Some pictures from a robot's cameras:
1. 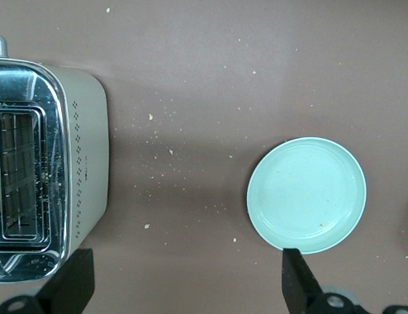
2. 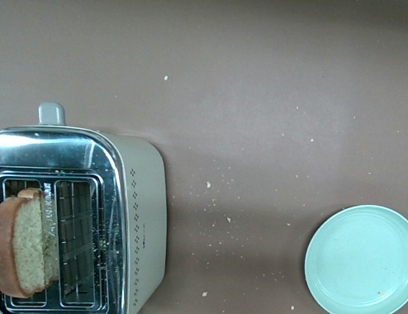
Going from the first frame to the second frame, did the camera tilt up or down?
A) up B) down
A
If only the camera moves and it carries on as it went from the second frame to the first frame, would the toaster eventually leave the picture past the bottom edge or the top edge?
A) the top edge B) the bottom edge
A
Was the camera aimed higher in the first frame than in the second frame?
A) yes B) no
B
